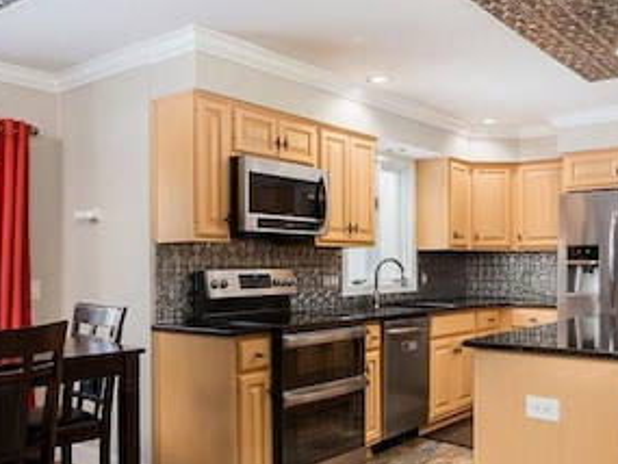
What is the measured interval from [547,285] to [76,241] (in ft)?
13.7

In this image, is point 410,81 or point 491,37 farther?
point 410,81

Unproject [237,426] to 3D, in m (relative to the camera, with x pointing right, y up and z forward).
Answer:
(-0.36, -0.97, 3.39)

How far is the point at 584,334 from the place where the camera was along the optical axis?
3.17 m

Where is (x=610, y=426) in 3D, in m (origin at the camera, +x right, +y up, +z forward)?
(1.16, -0.75, 2.62)

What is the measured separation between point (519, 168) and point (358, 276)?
198cm

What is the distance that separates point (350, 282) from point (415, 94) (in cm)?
149

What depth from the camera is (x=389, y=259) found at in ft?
18.6

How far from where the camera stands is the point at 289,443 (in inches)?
141

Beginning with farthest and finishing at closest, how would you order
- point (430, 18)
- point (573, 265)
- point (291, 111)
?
1. point (573, 265)
2. point (291, 111)
3. point (430, 18)

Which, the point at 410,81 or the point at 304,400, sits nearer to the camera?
the point at 304,400

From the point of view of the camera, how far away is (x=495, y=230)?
6262 mm

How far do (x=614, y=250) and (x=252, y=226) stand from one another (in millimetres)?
2975

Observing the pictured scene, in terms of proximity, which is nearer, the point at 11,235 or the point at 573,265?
the point at 11,235

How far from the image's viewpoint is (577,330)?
337cm

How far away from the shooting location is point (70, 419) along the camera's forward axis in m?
2.67

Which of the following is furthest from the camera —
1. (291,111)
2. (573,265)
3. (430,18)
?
(573,265)

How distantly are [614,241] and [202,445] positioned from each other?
137 inches

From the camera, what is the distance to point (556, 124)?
18.9 ft

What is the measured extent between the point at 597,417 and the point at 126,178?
2.74 metres

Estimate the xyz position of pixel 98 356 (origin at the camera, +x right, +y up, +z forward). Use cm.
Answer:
(-73, -44, 236)

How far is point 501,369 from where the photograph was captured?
9.60 feet

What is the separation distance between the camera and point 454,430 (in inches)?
199
